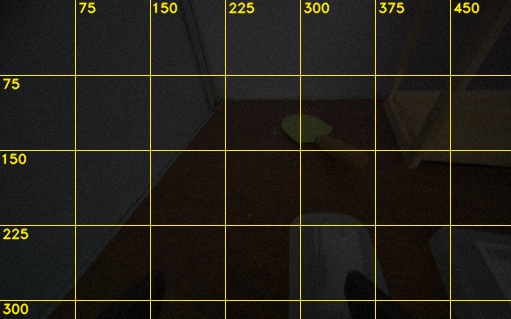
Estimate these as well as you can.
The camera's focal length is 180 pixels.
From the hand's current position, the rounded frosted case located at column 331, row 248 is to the right.
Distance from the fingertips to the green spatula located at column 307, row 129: 27.5 centimetres.
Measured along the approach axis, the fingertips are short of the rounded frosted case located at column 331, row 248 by 6.3 centimetres.
